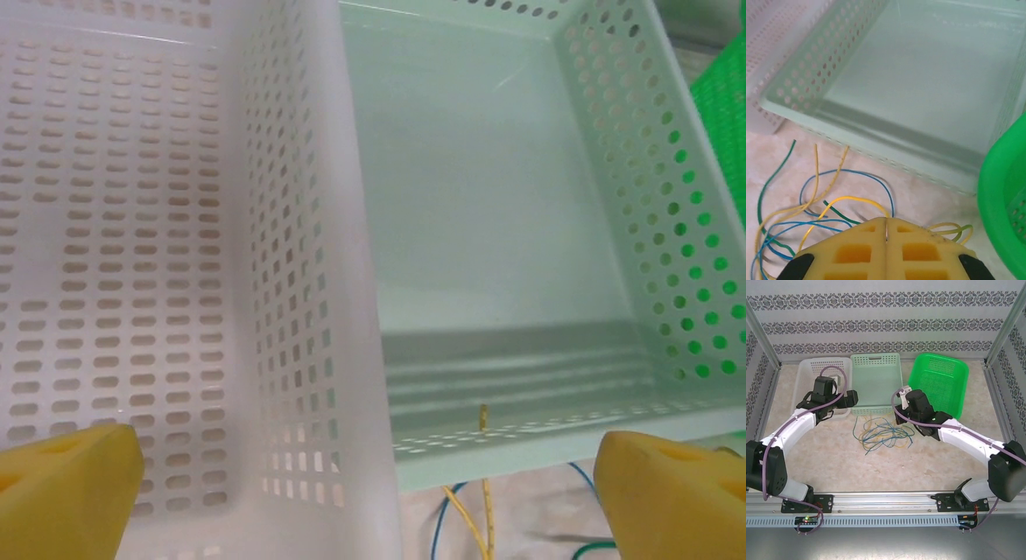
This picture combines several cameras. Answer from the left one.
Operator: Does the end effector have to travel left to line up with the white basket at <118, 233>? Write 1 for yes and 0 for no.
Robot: 1
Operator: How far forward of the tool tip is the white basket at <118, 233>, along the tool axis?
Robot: ~15.4 cm.
